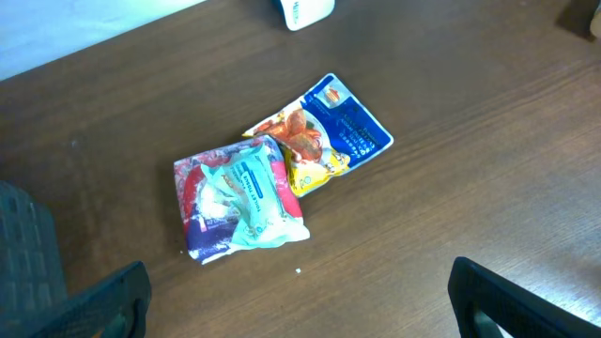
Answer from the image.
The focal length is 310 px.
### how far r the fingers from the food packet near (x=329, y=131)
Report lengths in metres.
0.335 metres.

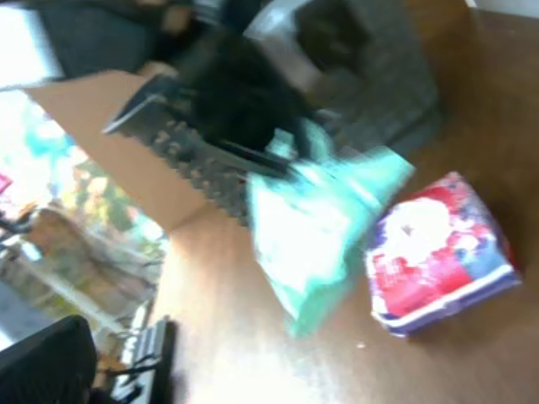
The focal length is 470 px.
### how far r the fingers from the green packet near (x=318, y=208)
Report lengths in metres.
0.133 metres.

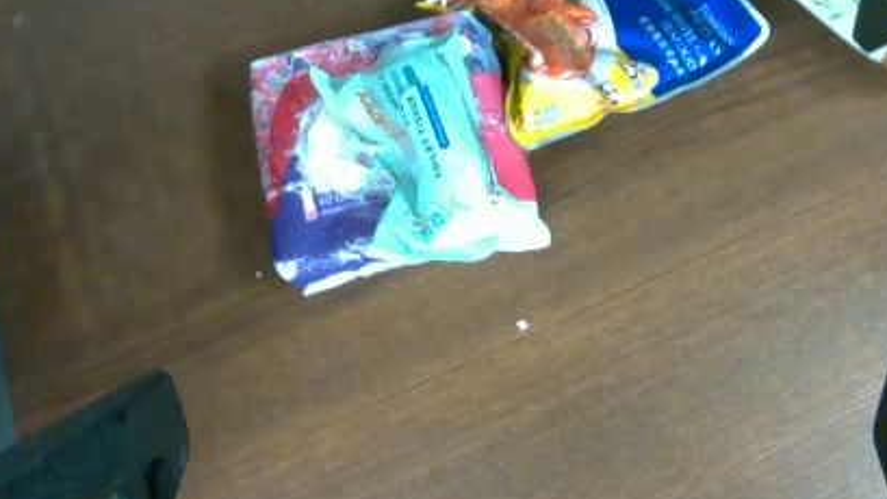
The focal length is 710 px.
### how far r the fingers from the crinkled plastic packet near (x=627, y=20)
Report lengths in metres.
0.327 metres.

